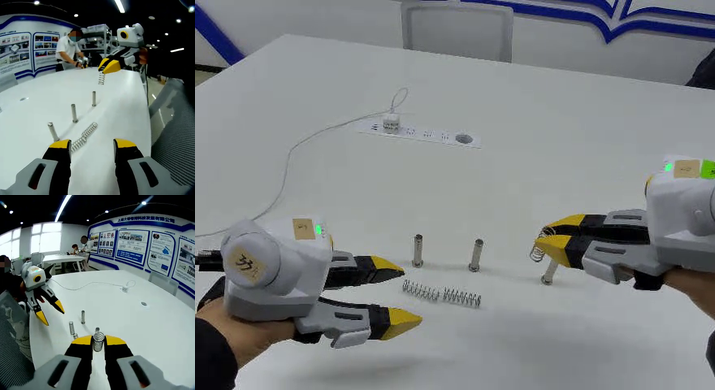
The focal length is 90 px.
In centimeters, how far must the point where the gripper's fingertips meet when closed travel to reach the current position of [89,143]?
8.3

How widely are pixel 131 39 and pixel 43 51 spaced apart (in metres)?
2.525

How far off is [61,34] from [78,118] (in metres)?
3.085

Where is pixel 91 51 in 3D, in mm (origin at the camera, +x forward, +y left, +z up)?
(2363, 168, 1411)

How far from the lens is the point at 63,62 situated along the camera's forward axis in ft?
4.508

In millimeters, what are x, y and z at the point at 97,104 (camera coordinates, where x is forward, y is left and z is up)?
(349, -1, -27)

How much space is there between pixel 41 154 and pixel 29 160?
3.6 centimetres

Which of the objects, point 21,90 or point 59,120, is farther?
point 21,90

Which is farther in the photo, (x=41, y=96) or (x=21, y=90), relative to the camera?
(x=21, y=90)

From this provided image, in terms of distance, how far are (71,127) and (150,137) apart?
8.96 inches

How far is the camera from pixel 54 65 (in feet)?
7.632

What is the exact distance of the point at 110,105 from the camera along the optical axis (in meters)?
0.346

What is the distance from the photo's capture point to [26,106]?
293mm

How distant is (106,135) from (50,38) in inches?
111.62

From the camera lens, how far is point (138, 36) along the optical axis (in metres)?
0.181

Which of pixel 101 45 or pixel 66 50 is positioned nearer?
pixel 66 50

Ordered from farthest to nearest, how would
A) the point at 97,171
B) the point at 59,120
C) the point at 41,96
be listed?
1. the point at 41,96
2. the point at 59,120
3. the point at 97,171

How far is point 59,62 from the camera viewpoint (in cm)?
137.8

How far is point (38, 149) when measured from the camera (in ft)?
0.458

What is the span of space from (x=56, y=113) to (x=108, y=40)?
3.072m

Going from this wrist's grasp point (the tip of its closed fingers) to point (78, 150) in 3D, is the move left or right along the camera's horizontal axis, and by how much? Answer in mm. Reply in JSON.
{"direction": "left", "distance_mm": 33}

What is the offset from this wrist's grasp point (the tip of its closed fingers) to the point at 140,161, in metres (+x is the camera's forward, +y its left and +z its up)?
(-0.063, -0.044, 0.009)

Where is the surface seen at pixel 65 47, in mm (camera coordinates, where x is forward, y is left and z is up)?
(1167, 508, 821)

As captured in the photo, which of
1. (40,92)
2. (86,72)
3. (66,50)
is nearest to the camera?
(40,92)

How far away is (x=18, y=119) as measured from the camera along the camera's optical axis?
0.693 ft

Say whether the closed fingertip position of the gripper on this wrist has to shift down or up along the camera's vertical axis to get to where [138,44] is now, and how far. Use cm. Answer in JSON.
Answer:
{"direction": "up", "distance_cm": 21.2}
